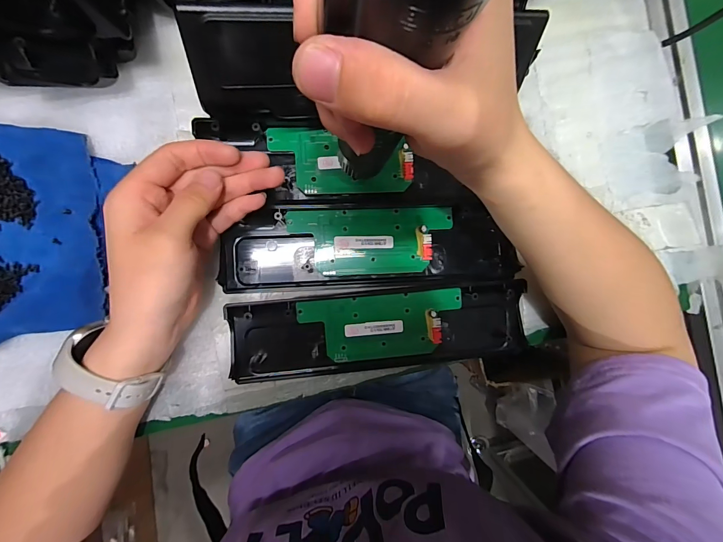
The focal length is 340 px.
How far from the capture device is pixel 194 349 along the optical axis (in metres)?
0.275

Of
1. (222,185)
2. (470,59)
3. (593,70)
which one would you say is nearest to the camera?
(470,59)

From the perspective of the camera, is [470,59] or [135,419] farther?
[135,419]

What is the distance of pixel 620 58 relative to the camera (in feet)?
1.009

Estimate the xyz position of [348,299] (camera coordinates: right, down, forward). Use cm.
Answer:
(-1.1, 2.4, 28.0)

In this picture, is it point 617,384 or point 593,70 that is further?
point 593,70

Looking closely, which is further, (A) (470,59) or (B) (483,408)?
(B) (483,408)

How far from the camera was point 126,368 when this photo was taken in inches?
8.21

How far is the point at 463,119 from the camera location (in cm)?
10.7

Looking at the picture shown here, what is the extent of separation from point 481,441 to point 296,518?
1.030 meters

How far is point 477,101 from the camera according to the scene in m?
0.110

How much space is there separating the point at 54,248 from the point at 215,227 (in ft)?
0.436

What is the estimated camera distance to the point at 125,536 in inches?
30.25

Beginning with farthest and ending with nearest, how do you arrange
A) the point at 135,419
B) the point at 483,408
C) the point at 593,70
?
the point at 483,408 → the point at 593,70 → the point at 135,419

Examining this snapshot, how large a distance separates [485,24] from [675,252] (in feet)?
1.113

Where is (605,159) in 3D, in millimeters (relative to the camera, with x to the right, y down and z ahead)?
(227, -104, 315)

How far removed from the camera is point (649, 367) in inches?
8.95

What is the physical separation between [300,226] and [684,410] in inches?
11.36

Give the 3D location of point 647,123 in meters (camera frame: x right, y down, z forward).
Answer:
(0.264, -0.136, 0.312)

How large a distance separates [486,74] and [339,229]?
0.582 ft

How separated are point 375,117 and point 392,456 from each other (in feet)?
1.254

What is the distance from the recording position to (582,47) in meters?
0.305

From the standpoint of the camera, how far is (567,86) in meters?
0.308
